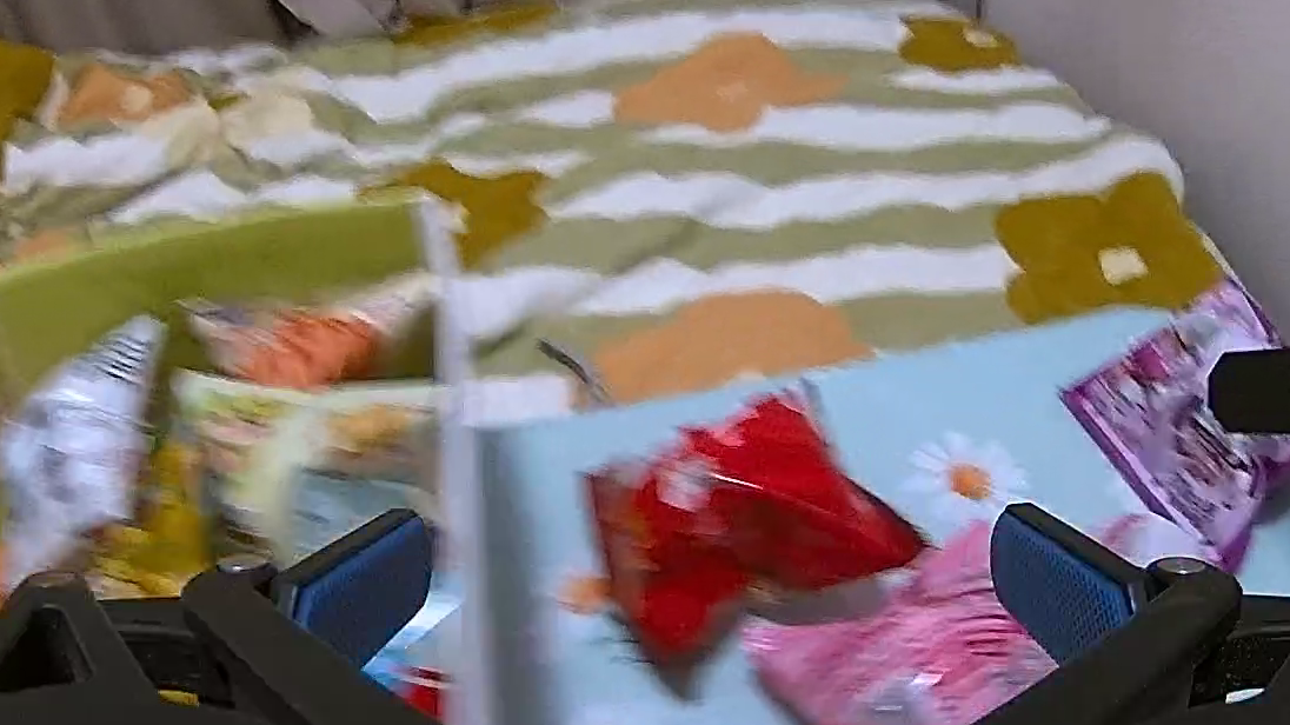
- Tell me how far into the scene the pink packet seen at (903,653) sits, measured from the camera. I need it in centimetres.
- Around 27.3 centimetres.
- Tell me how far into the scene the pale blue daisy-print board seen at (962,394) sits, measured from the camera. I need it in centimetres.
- Around 45.4 centimetres.
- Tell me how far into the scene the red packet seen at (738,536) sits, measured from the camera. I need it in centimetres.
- Around 31.2 centimetres.
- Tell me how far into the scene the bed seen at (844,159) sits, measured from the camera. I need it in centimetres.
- Around 96.1 centimetres.
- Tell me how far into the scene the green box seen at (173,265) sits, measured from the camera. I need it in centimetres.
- Around 34.8 centimetres.
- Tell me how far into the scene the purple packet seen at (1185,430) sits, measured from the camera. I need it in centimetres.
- Around 37.2 centimetres.
